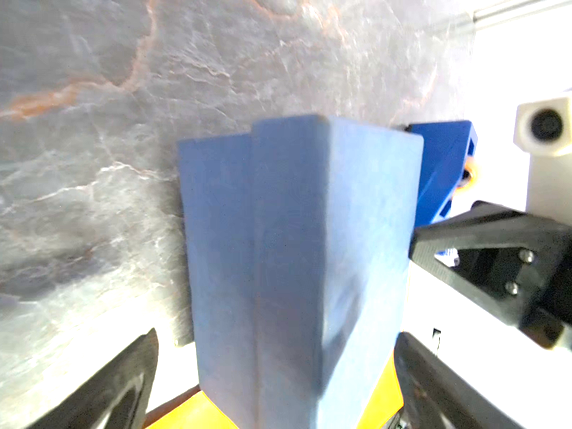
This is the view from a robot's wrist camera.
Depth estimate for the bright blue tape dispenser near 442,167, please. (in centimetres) approx. 28.9 centimetres
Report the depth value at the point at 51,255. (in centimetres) approx. 9.3 centimetres
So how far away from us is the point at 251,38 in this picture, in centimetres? approx. 14.2 centimetres
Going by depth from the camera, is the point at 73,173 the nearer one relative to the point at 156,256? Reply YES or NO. YES
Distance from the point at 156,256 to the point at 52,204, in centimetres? approx. 4.8 centimetres
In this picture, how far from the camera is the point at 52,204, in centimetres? approx. 9.1 centimetres
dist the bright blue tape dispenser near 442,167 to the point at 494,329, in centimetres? approx. 57.1 centimetres
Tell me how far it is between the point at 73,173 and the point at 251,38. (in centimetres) approx. 11.6 centimetres
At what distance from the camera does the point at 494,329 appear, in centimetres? approx. 63.3 centimetres
